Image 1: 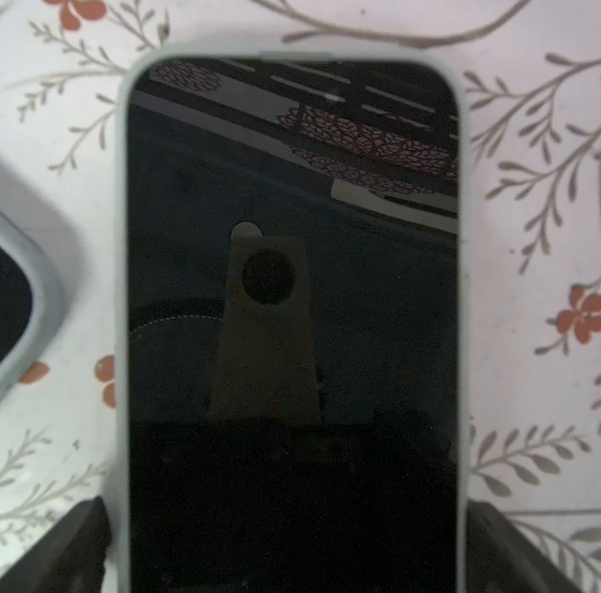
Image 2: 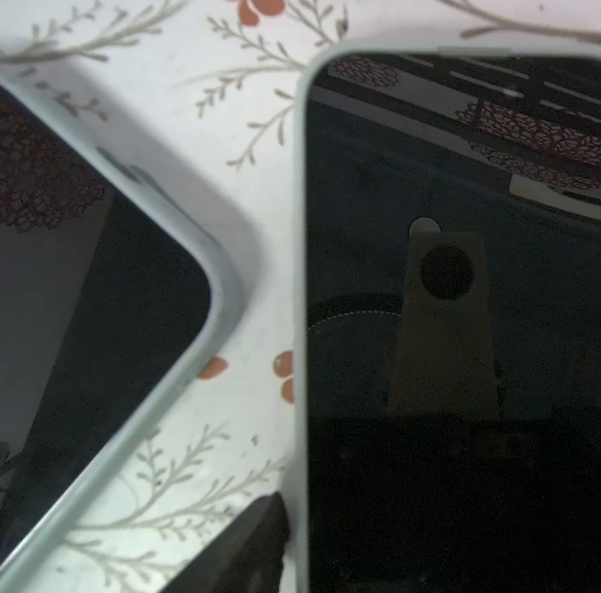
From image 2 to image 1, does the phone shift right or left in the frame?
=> left
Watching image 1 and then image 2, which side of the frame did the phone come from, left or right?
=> left
